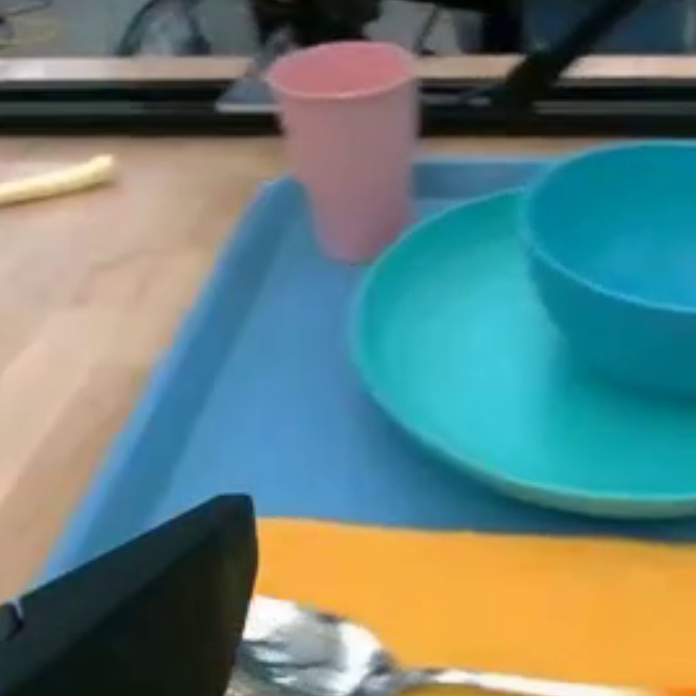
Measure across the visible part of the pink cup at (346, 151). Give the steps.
True span ~ 7.3 cm
Edge pixels: (291, 166), (417, 133)
Apparent span = sqrt((417 - 291)**2 + (166 - 133)**2) = 130 px
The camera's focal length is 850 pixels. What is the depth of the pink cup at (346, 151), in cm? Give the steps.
Depth = focal length * true span / apparent span = 850 * 7.3 / 130 = 47.7 cm
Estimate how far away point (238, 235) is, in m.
0.506
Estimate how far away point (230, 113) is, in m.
0.662
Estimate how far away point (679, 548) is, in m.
0.322
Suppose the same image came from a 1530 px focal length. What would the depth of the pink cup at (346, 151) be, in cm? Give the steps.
Depth = focal length * true span / apparent span = 1530 * 7.3 / 130 = 85.9 cm
